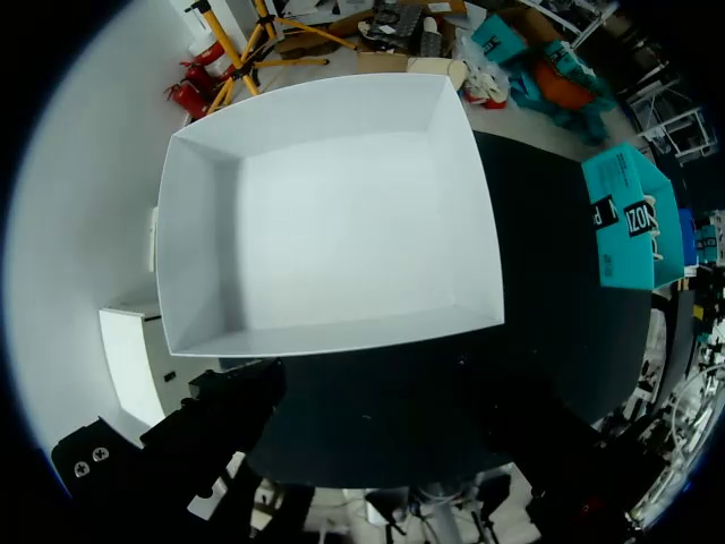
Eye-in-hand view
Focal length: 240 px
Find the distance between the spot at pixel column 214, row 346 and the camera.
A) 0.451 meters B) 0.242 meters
B
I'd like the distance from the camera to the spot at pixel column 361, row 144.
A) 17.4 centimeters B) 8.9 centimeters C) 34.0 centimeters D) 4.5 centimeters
C
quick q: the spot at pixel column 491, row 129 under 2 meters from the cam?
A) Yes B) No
A
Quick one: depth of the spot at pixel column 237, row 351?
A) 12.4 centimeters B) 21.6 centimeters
B
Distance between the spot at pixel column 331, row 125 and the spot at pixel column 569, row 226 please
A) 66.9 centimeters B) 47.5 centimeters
B
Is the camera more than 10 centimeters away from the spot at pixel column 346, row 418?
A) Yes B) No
A
